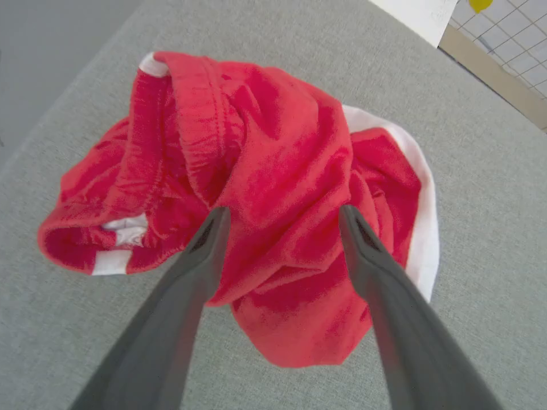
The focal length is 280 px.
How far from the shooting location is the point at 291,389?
177mm

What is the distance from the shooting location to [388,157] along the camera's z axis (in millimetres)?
159

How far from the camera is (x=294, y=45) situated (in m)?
0.226

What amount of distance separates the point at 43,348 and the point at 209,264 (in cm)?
16.5

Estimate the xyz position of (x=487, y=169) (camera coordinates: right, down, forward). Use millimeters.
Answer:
(182, -30, 231)

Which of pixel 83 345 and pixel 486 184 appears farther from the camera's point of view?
pixel 486 184

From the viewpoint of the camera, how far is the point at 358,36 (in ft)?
0.783

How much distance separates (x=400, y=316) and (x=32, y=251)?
8.51 inches

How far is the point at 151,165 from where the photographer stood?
133mm

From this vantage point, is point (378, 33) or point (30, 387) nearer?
point (30, 387)

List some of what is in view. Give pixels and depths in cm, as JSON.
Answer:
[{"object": "garment", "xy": [274, 147], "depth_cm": 11.9}]

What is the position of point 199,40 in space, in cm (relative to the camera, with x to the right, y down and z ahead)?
(-6.0, -13.5, 22.0)

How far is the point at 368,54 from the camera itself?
0.773ft

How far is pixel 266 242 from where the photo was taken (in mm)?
123

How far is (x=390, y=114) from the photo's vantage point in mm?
224

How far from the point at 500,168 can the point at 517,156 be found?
27 millimetres

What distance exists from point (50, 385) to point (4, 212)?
0.369 feet
